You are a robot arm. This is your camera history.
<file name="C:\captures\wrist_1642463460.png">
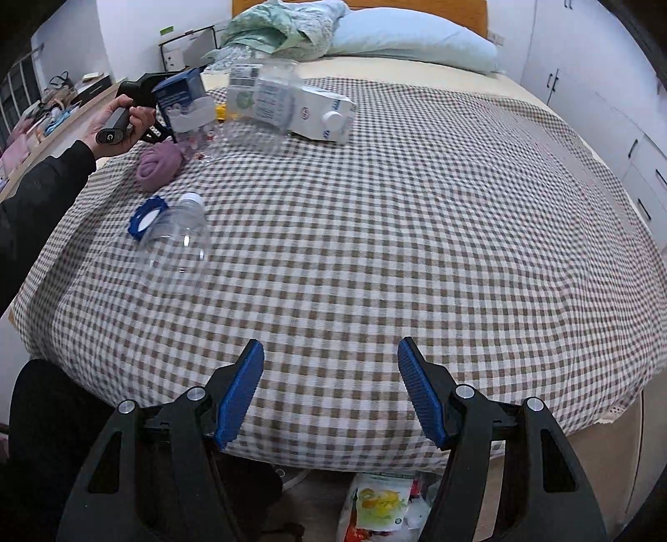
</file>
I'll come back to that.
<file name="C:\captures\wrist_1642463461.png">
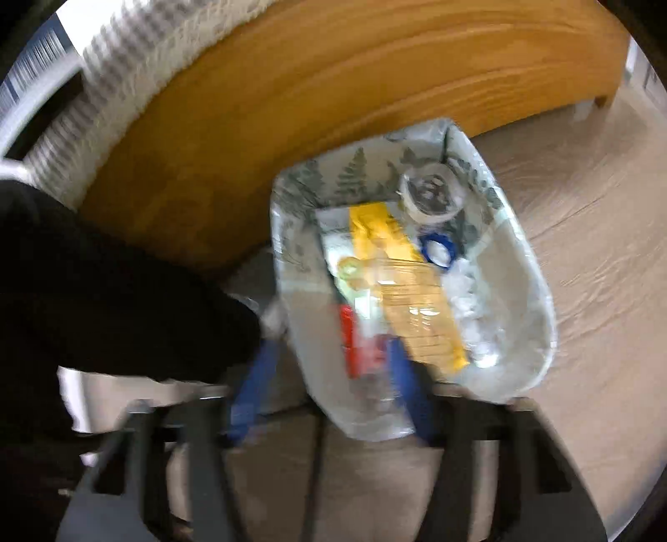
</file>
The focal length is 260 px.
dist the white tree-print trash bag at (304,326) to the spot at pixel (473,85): 0.362 m
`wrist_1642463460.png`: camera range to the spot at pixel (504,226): 0.242 m
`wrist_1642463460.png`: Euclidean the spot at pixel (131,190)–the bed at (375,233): 0.362 m
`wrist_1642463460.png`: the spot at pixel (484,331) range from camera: 0.178 m
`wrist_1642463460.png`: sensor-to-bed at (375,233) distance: 0.229 m
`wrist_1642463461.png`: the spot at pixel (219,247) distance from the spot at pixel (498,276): 0.387 m
